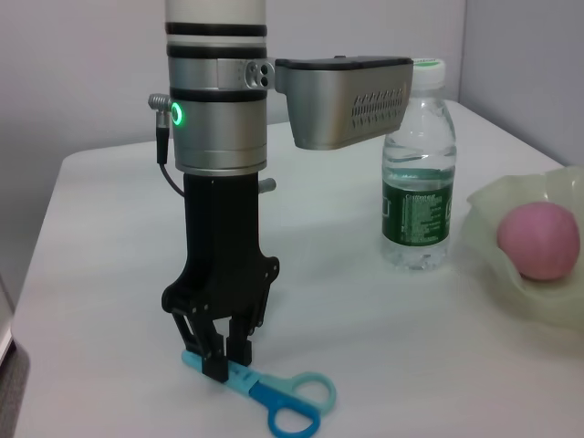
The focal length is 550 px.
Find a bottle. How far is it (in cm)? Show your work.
Position in the image: (417, 177)
Edge pixels: (419, 60), (419, 269)
Size in pixels = 269 - 60 = 209 px
Physical size ≈ 18.0 cm
Depth = focal length * physical size / size in pixels = 550 * 18.0 / 209 = 47.4 cm
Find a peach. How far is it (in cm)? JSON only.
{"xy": [544, 239], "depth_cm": 44.7}
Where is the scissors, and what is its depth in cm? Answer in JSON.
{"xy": [285, 402], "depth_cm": 37.5}
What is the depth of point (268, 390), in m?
0.385
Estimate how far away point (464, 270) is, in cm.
49.9
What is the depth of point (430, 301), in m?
0.463
